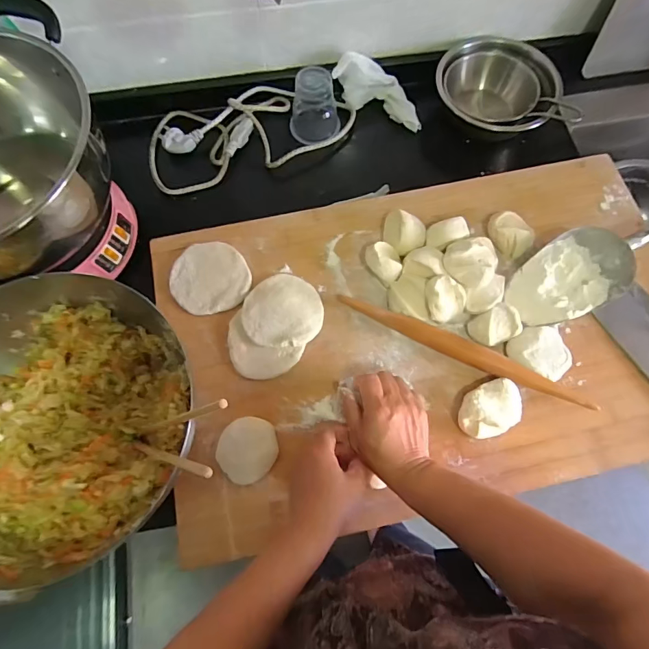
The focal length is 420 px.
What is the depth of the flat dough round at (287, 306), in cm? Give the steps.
Edges: (240, 312), (324, 312)
Actual span ≈ 10.3 cm
Apparent span = 324 - 240 = 84 px
Depth = focal length · actual span / apparent span = 420 · 10.3 / 84 = 51.5 cm
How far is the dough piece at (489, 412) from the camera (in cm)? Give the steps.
Edges: (458, 411), (522, 410)
Actual span ≈ 7.2 cm
Apparent span = √((522 - 458)² + (411 - 410)²) = 64 px
Depth = focal length · actual span / apparent span = 420 · 7.2 / 64 = 47.2 cm
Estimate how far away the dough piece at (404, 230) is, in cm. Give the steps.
Edges: (403, 210), (403, 256)
Actual span ≈ 5.9 cm
Apparent span = 256 - 210 = 46 px
Depth = focal length · actual span / apparent span = 420 · 5.9 / 46 = 53.9 cm
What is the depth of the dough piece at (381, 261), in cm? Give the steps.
Edges: (367, 246), (398, 277)
Actual span ≈ 5.5 cm
Apparent span = √((398 - 367)² + (277 - 246)²) = 44 px
Depth = focal length · actual span / apparent span = 420 · 5.5 / 44 = 52.5 cm
